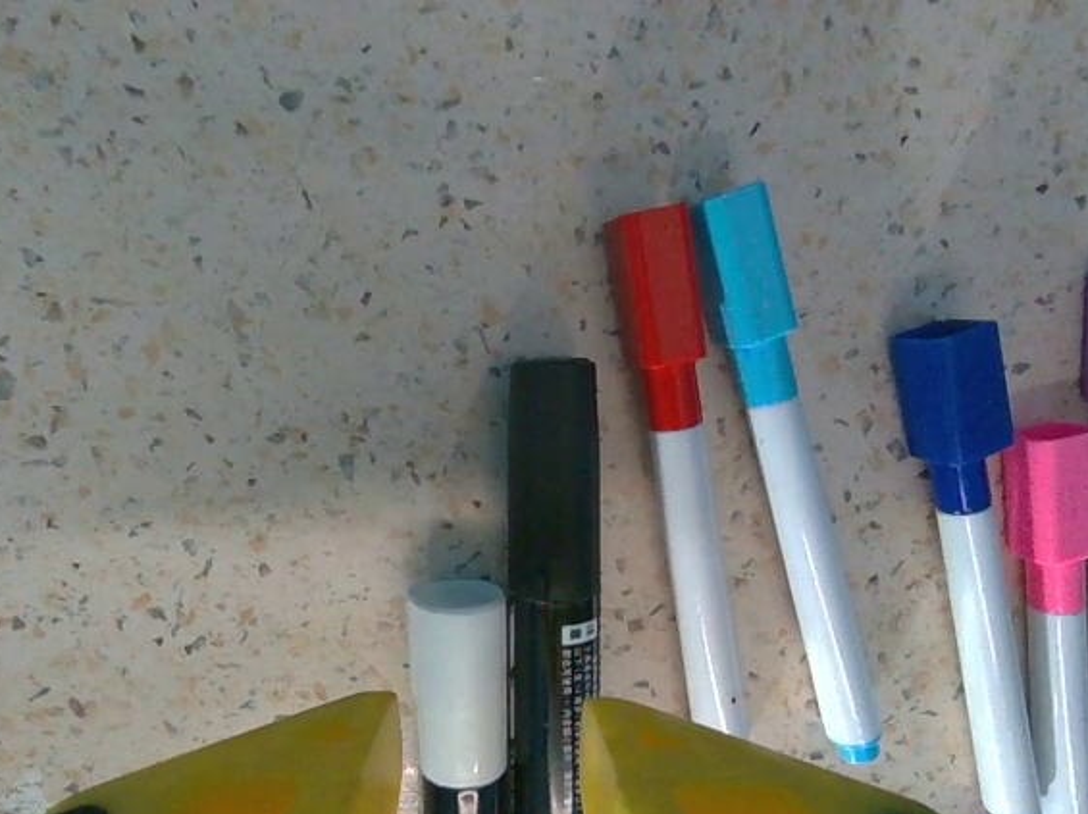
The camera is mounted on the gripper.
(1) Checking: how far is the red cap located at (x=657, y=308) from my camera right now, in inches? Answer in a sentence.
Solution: The estimated depth of the red cap located at (x=657, y=308) from the camera is 4.6 in.
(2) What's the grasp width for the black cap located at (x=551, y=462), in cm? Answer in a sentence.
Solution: The estimated width of the black cap located at (x=551, y=462) is 1.4 cm.
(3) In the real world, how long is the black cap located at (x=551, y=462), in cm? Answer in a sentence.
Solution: The estimated length of the black cap located at (x=551, y=462) is 3.8 cm.
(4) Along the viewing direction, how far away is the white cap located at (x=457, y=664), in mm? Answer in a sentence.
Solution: Seen from the camera, the white cap located at (x=457, y=664) lies at a depth of 119 mm.
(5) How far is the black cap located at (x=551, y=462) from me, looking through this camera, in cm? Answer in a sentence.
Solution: Relative to the camera, the black cap located at (x=551, y=462) sits at a depth of 11.6 cm.
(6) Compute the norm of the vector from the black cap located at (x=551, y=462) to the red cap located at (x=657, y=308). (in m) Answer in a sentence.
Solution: distance from the black cap located at (x=551, y=462) to the red cap located at (x=657, y=308) is roughly 0.029 m
